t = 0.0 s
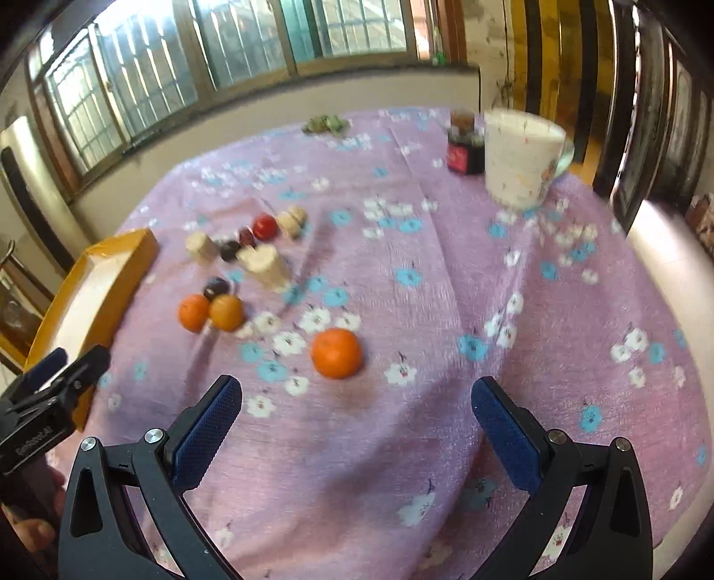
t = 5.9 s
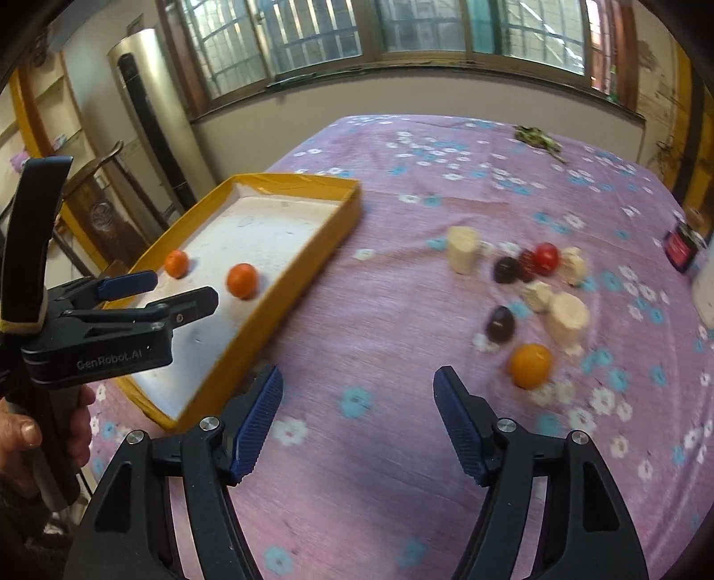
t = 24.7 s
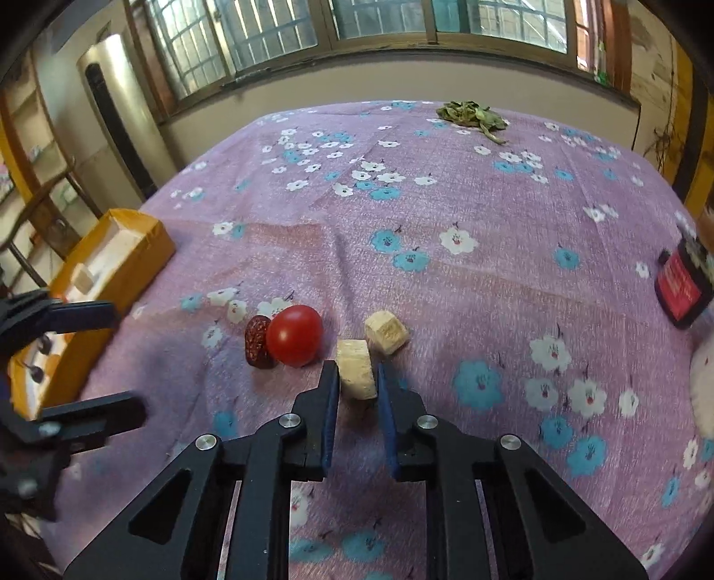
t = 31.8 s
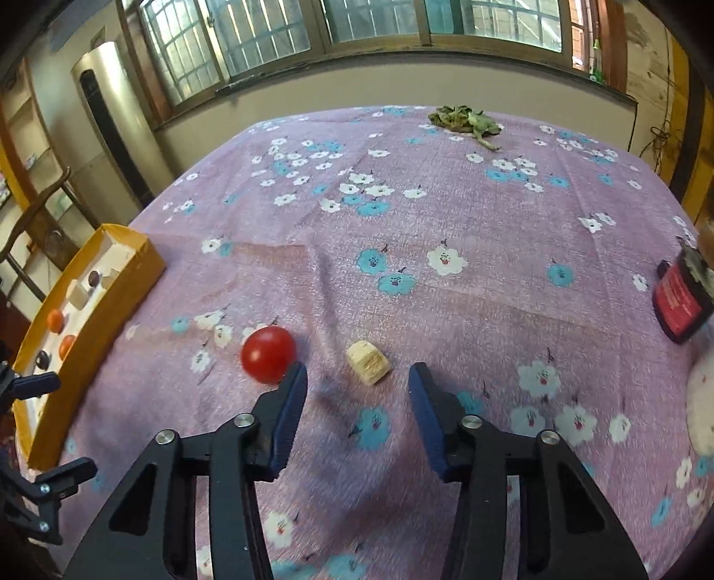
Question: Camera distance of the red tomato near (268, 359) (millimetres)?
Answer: 131 mm

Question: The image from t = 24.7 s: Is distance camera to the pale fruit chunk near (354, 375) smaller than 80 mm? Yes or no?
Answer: no

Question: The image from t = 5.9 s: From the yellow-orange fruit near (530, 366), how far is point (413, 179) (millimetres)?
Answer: 300 mm

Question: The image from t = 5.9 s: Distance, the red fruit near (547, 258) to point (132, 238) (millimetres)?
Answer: 1100 mm

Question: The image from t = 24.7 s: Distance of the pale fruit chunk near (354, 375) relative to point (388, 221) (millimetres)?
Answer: 132 mm

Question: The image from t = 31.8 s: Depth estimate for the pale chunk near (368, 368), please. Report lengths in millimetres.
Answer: 125 mm

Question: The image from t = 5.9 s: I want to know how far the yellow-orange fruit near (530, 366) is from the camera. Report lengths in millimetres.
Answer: 148 mm

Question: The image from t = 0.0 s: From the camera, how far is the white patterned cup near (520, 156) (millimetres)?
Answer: 220 mm

